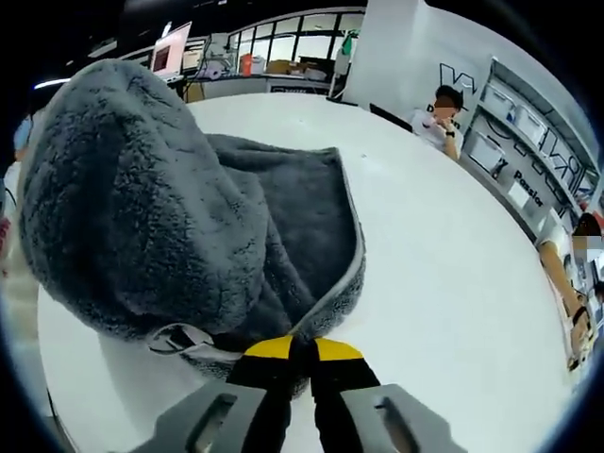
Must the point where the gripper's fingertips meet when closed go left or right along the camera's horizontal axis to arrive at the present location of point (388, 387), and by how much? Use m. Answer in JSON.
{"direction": "right", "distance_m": 0.020}

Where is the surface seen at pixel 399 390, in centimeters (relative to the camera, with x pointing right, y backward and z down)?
(3.5, -5.1, 5.4)

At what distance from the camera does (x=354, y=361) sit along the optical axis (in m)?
0.08

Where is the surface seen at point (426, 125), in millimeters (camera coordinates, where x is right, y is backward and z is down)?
(907, -1071, -865)

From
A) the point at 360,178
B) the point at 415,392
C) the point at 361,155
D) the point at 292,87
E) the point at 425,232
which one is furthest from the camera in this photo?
the point at 292,87

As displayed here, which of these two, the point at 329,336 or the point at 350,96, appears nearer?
the point at 329,336

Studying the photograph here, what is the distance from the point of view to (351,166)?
1.040 feet

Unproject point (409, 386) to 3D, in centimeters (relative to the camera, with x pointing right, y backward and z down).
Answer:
(8.7, -11.4, 11.8)

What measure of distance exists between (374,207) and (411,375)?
205 millimetres

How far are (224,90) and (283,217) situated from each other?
2.07 meters

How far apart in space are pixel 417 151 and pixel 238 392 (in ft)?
2.24

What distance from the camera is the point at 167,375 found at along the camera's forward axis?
0.09 m

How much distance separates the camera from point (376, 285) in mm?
174

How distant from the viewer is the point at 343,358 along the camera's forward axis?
80 mm

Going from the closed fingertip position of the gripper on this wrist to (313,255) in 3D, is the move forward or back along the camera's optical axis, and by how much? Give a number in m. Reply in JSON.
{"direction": "forward", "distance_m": 0.039}

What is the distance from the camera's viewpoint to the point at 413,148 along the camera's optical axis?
513 millimetres

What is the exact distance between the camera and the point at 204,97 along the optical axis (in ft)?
4.47

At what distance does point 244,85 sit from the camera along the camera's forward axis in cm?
150.2

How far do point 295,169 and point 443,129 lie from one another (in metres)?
1.46

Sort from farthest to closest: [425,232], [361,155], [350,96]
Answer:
[350,96]
[361,155]
[425,232]

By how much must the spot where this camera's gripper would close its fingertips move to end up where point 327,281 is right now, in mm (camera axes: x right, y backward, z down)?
(7, -24, -25)

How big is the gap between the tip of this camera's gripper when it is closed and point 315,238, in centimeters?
7.9

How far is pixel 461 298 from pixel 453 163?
0.68 metres

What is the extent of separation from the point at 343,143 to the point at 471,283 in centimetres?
35.9

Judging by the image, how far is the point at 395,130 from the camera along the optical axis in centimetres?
61.9

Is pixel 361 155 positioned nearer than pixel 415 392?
No

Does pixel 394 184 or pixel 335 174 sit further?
pixel 394 184
